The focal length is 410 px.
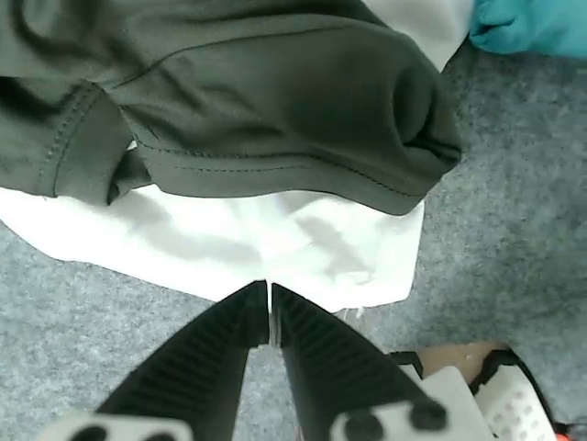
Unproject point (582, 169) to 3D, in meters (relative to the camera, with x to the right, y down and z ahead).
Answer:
(0.132, -0.023, 0.188)

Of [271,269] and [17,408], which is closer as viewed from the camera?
[271,269]

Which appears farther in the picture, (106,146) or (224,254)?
(224,254)

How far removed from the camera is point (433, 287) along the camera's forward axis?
0.682 ft

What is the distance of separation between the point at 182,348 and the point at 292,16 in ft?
0.336

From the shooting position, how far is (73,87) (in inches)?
5.29

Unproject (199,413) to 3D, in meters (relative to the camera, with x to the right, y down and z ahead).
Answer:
(-0.019, 0.039, 0.083)

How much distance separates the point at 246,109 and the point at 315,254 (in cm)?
6.2

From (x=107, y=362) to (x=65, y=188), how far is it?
127 millimetres

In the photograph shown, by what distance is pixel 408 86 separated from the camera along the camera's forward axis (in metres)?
0.124

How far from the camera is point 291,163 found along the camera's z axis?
163mm

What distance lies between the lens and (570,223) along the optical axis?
197mm

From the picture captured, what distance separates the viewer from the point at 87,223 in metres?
0.153

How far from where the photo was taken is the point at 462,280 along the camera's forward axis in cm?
20.7

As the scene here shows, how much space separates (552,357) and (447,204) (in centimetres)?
10.9

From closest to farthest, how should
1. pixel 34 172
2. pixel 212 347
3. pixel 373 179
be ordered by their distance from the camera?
pixel 212 347
pixel 34 172
pixel 373 179

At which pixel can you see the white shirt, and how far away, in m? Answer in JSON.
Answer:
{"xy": [276, 243], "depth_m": 0.166}

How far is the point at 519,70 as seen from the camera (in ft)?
0.571
